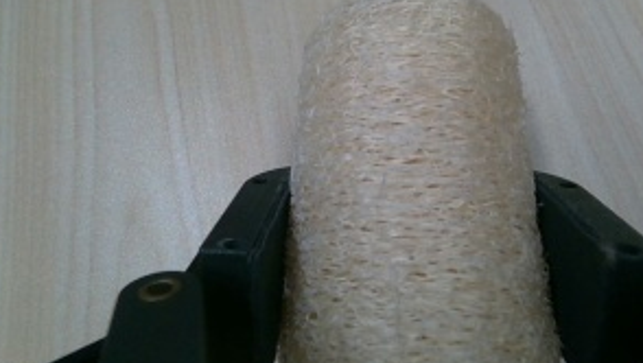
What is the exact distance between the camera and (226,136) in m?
0.13

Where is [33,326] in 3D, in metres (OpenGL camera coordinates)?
(-0.069, -0.035, -0.122)

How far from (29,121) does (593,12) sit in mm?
162

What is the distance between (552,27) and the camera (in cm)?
12.6

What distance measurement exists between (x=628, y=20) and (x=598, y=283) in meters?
0.10

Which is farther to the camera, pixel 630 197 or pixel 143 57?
pixel 143 57

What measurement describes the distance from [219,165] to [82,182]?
0.04 metres

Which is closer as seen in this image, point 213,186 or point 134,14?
point 213,186

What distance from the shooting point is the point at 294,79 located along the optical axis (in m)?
0.13

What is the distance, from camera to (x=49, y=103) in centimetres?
14.1

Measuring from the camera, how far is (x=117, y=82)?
0.14 meters

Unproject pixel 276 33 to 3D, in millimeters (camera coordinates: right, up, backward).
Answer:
(-13, 43, -137)

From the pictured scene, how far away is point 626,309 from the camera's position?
0.06 meters

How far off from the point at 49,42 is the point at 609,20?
0.16 m

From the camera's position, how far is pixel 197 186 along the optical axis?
12.6cm

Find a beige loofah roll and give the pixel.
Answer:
(412,193)

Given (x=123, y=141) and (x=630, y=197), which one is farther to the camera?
(x=123, y=141)

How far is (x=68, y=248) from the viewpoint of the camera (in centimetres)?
12.6

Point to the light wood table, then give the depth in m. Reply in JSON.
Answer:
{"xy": [62, 71], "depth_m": 0.143}
